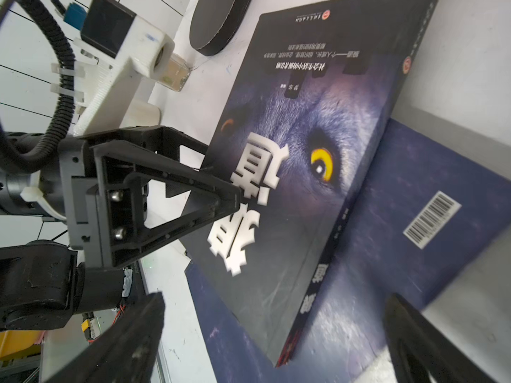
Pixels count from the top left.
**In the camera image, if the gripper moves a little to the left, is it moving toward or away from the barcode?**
away from

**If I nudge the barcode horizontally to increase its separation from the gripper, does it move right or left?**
right

